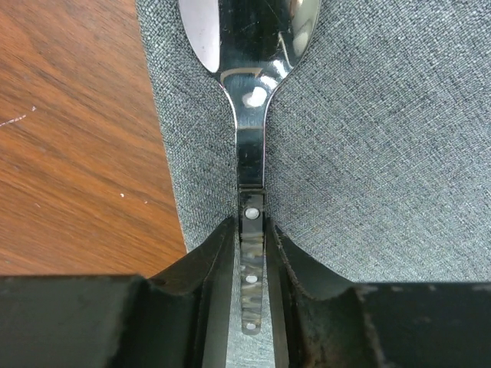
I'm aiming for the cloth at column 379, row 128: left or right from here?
right
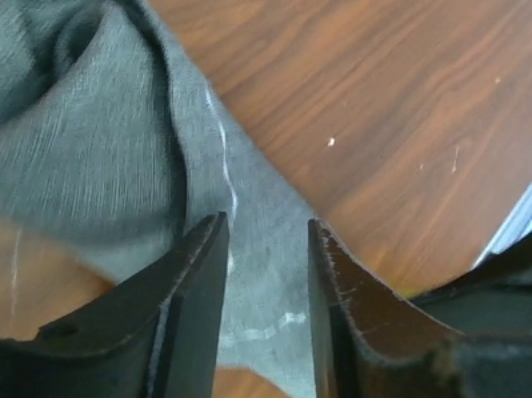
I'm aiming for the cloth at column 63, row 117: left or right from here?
left
